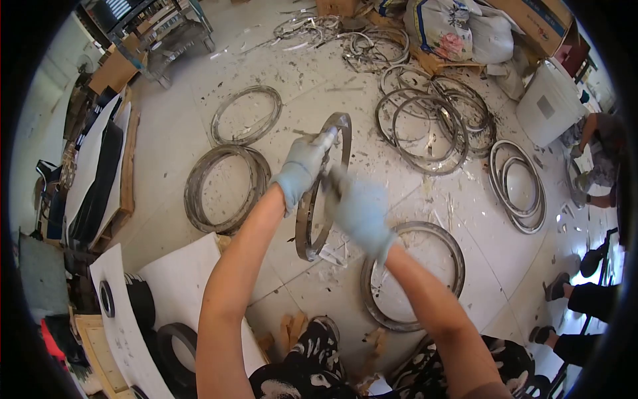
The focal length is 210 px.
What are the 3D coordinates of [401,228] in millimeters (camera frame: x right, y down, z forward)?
(252, 89, 606)

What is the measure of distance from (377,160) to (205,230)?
2.225 feet

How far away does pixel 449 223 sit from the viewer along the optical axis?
1.918 ft

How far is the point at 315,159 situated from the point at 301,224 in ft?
0.351

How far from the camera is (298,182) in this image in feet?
0.911

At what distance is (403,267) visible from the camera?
256mm

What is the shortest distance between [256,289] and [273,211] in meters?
0.469

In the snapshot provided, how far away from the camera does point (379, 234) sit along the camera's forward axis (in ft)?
0.909

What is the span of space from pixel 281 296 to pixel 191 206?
503 mm

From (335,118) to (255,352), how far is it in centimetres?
60.3

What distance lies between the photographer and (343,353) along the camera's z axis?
0.509 meters

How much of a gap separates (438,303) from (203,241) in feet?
2.085

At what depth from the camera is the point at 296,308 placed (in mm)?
578

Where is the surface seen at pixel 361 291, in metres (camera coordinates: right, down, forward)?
(0.120, 0.273, 0.561)

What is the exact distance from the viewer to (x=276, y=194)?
0.270 m

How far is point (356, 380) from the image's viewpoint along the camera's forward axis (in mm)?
468

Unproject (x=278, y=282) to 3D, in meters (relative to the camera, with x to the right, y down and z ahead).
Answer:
(-0.139, 0.266, 0.609)

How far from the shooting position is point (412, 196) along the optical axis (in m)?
0.629
